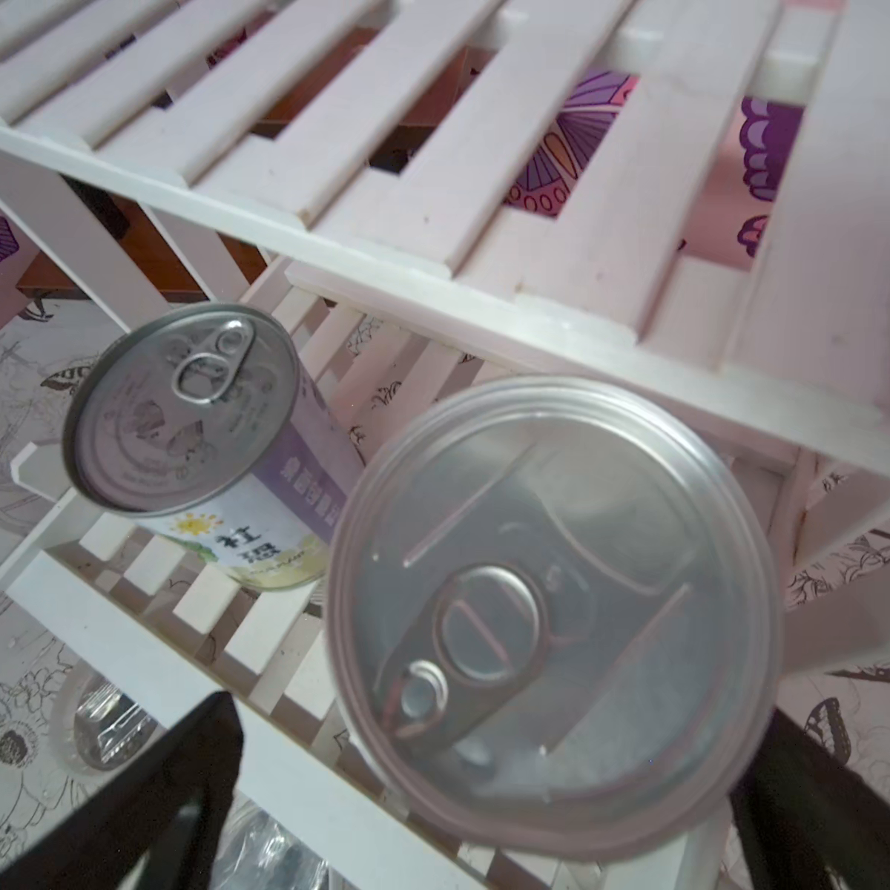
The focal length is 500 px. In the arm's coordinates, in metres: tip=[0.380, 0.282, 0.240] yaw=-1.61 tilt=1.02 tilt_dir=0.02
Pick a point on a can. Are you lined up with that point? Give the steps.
Can: at (209, 449)
Where the gripper would land, going straight down: (484, 722)
Gap right in the picture ~ -0.084 m
Gap up in the picture ~ 0.069 m
Picture right, in the arm's axes = (cos(yaw), sin(yaw)) = (cos(-1.61), sin(-1.61)) = (-0.039, -0.999)
Picture up, in the arm's axes = (-sin(yaw), cos(yaw)) = (0.999, -0.039)
Move = gap right * picture right + gap up * picture up = -0.084 * (-0.039, -0.999) + 0.069 * (0.999, -0.039) = (0.072, 0.081) m
Goal = tip + move = (0.380, 0.282) + (0.072, 0.081) = (0.452, 0.363) m
Length of the move = sqrt(0.072**2 + 0.081**2) = 0.108 m
Lined up (within 0.02 m)? 0.108 >= 0.02, so no
